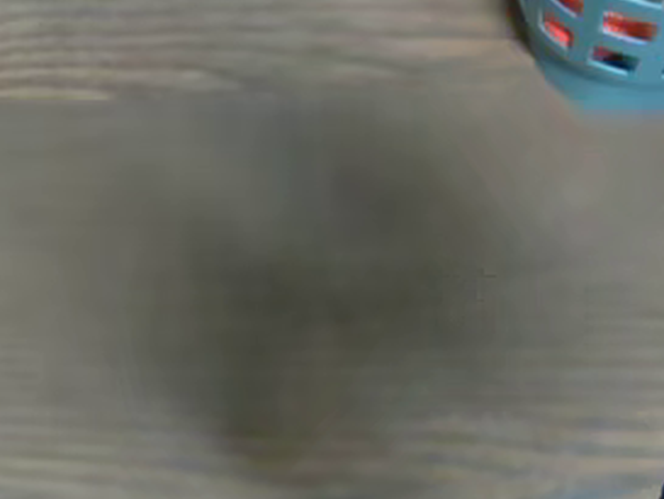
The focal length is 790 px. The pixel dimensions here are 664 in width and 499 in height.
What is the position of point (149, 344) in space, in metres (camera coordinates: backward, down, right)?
(-0.326, 0.039, -0.076)

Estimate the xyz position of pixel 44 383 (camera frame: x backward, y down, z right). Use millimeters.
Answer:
(-322, 56, -120)

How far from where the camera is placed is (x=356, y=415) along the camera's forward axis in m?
0.312

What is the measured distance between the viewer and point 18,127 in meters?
0.369

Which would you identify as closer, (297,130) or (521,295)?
(521,295)

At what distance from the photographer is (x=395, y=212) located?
1.128 feet

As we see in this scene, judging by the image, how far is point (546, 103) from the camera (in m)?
0.360

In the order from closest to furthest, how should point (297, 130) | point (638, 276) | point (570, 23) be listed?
point (570, 23) < point (638, 276) < point (297, 130)

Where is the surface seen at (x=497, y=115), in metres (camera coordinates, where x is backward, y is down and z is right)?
(-0.359, -0.060, 0.073)

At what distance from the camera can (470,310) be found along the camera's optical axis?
1.069 feet

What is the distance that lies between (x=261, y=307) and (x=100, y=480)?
9.3 cm

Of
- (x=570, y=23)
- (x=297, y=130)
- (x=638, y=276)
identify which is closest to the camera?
(x=570, y=23)

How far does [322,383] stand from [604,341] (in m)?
0.112

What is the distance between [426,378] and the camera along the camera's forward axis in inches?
12.45

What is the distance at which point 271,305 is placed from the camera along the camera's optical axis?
0.330 metres

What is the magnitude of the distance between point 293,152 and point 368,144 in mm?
34

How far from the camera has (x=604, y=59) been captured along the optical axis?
1.039 feet

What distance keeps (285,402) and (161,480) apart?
0.057 meters

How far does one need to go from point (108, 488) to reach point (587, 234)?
0.219 meters

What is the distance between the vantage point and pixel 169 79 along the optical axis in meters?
0.375

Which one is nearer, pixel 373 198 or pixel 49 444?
pixel 49 444

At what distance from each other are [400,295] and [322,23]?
0.471 ft
